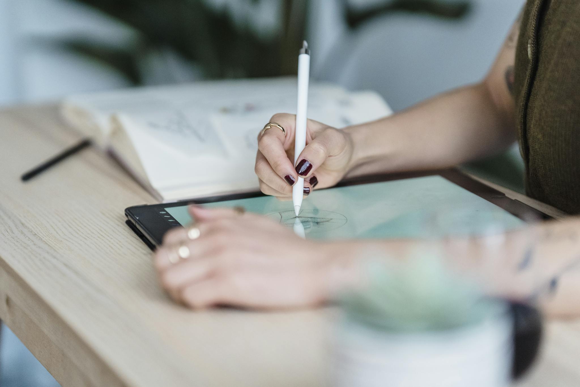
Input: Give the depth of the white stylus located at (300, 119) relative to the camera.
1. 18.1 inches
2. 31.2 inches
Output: 2
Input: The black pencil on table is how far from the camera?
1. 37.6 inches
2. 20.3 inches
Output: 1
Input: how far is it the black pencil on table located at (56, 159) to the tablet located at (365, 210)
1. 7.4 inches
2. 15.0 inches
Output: 2
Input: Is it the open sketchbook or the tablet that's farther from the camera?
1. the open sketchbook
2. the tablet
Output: 1
